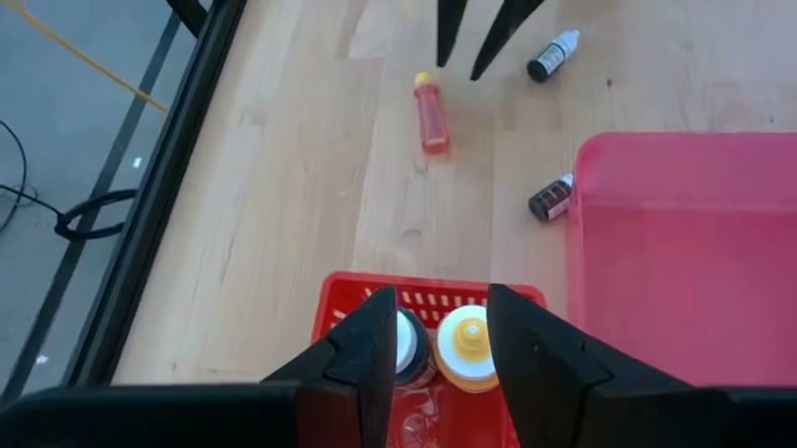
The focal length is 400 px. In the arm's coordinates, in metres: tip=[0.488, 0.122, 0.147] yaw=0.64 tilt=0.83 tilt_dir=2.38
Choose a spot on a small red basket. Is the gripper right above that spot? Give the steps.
Small red basket: at (431, 296)
Where the gripper would land: (452, 332)
Offset right in the image ≈ -0.013 m
Offset up in the image ≈ 0.030 m
Image right, in the arm's axes = (cos(yaw), sin(yaw)) = (cos(0.64), sin(0.64)) = (0.802, 0.597)
Image up, in the arm's axes = (-sin(yaw), cos(yaw)) = (-0.597, 0.802)
Move = offset right × image right + offset up × image up = -0.013 × (0.802, 0.597) + 0.030 × (-0.597, 0.802) = (-0.028, 0.016) m
Goal = tip + move = (0.488, 0.122) + (-0.028, 0.016) = (0.460, 0.138) m
Length of the move = √((-0.028)² + 0.016²) = 0.032 m
Lined up (within 0.02 m)? 0.032 ≥ 0.02, so no
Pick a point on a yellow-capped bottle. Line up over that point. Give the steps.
Yellow-capped bottle: at (466, 347)
Where the gripper would land: (452, 332)
Offset right in the image ≈ 0.005 m
Offset up in the image ≈ -0.005 m
Image right, in the arm's axes = (cos(yaw), sin(yaw)) = (cos(0.64), sin(0.64)) = (0.802, 0.597)
Image up, in the arm's axes = (-sin(yaw), cos(yaw)) = (-0.597, 0.802)
Move = offset right × image right + offset up × image up = 0.005 × (0.802, 0.597) + (-0.005) × (-0.597, 0.802) = (0.007, -0.001) m
Goal = tip + move = (0.488, 0.122) + (0.007, -0.001) = (0.495, 0.121) m
Length of the move = √(0.007² + (-0.001)²) = 0.007 m
Lined up already (within 0.02 m)? 0.007 < 0.02, so yes
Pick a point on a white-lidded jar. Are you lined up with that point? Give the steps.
White-lidded jar: at (407, 345)
Where the gripper would land: (452, 332)
Offset right in the image ≈ -0.017 m
Offset up in the image ≈ -0.003 m
Image right, in the arm's axes = (cos(yaw), sin(yaw)) = (cos(0.64), sin(0.64)) = (0.802, 0.597)
Image up, in the arm's axes = (-sin(yaw), cos(yaw)) = (-0.597, 0.802)
Move = offset right × image right + offset up × image up = -0.017 × (0.802, 0.597) + (-0.003) × (-0.597, 0.802) = (-0.012, -0.013) m
Goal = tip + move = (0.488, 0.122) + (-0.012, -0.013) = (0.476, 0.109) m
Length of the move = √((-0.012)² + (-0.013)²) = 0.018 m
Lined up (within 0.02 m)? 0.018 < 0.02, so yes
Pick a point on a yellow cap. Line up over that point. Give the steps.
Yellow cap: at (427, 79)
Where the gripper would land: (452, 332)
Offset right in the image ≈ -0.013 m
Offset up in the image ≈ 0.210 m
Image right, in the arm's axes = (cos(yaw), sin(yaw)) = (cos(0.64), sin(0.64)) = (0.802, 0.597)
Image up, in the arm's axes = (-sin(yaw), cos(yaw)) = (-0.597, 0.802)
Move = offset right × image right + offset up × image up = -0.013 × (0.802, 0.597) + 0.210 × (-0.597, 0.802) = (-0.136, 0.161) m
Goal = tip + move = (0.488, 0.122) + (-0.136, 0.161) = (0.352, 0.283) m
Length of the move = √((-0.136)² + 0.161²) = 0.211 m
Lined up already (within 0.02 m)? 0.211 ≥ 0.02, so no
